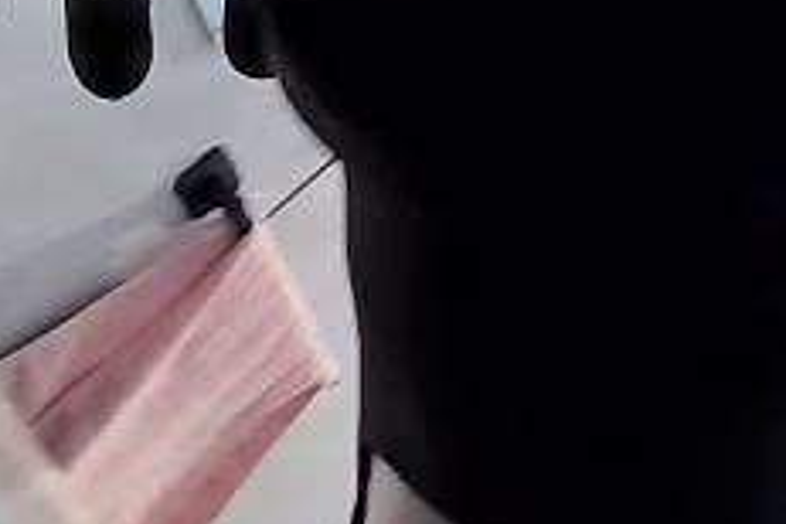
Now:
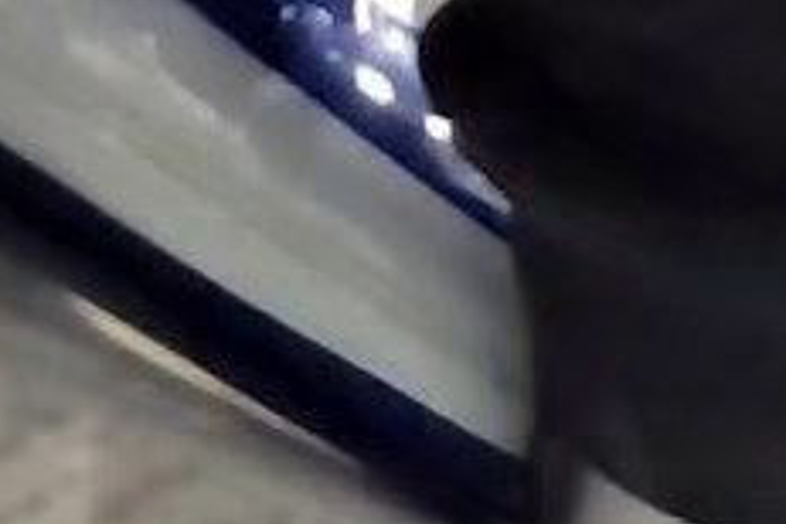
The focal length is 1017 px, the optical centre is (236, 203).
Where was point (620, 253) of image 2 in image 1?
moved
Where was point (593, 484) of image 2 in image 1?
on the gripper
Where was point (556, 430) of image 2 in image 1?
on the gripper
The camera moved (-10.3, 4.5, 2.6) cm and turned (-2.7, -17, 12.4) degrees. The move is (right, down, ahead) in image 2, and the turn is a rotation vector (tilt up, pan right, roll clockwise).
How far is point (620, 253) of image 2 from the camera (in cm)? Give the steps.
Same point in image 1: it moved, so can't triangulate
Depth by eye ≈ 7.2 cm
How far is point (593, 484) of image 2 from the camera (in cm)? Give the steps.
Same point in image 1: it moves with the camera, so can't triangulate
Depth by eye ≈ 8.8 cm
